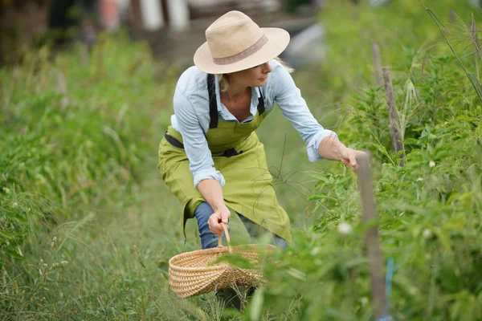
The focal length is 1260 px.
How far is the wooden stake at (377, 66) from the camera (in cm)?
885.9
